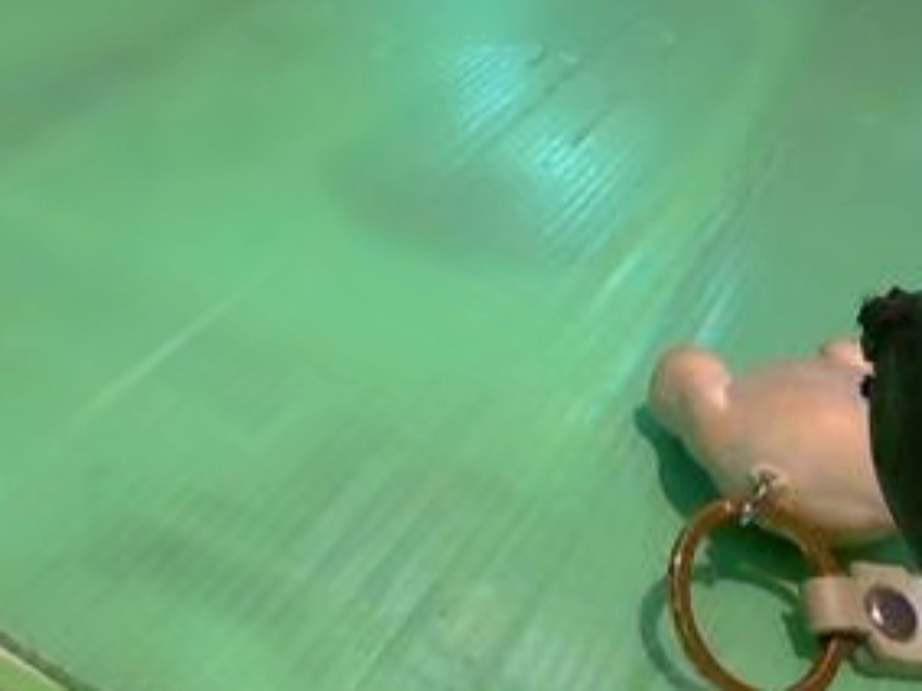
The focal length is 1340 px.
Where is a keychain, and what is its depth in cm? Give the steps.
Location: (780, 435)
Opposite edges: (756, 369), (825, 688)
Size in pixels = sqrt((825 - 756)^2 + (688 - 369)^2) = 326 px
True size: about 4.7 cm
Distance = focal length * true size / size in pixels = 1340 * 4.7 / 326 = 19.3 cm
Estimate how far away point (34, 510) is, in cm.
20.2
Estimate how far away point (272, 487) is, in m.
0.212
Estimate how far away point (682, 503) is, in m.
0.217
